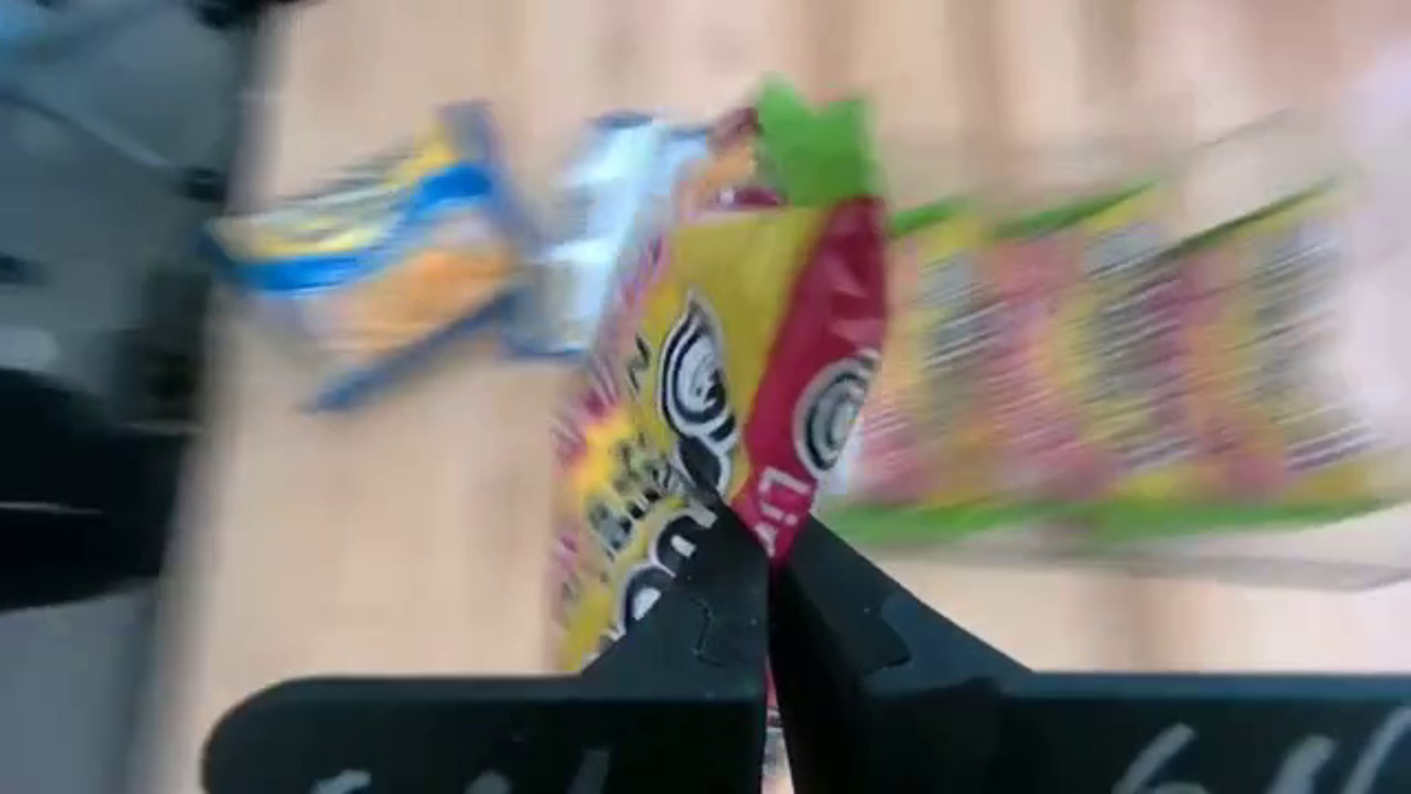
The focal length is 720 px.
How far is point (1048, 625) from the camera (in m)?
0.327
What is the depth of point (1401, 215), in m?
0.355
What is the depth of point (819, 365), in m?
0.086
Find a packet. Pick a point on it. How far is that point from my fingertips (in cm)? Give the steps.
Where the fingertips would meet: pixel (769, 522), depth ≈ 10.9 cm
Packet: pixel (369, 265), depth ≈ 34.2 cm
Ahead = object depth − fingertip depth = 34.2 − 10.9 = 23.3 cm
Right of the fingertips ≈ -16.9 cm
Down from the fingertips ≈ -8.3 cm
Distance = √(ahead² + right² + down²) = √(23.3² + (-16.9)² + (-8.3)²) = 30.0 cm
